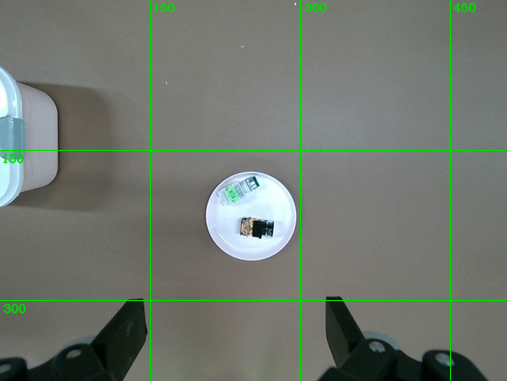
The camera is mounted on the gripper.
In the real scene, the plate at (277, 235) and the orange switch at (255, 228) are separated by 54mm, point to point.
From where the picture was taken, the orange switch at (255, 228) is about 617mm away.
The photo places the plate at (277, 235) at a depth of 641mm.
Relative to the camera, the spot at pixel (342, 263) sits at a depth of 651mm.
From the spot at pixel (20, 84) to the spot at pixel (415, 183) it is 749mm.
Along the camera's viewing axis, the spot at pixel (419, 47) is 588mm out.
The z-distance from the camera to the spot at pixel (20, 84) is 508mm.
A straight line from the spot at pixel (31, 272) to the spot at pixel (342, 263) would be 689mm long.
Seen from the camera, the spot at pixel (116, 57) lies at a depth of 612mm.
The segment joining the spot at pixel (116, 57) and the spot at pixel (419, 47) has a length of 595mm.
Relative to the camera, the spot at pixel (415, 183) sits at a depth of 623mm.
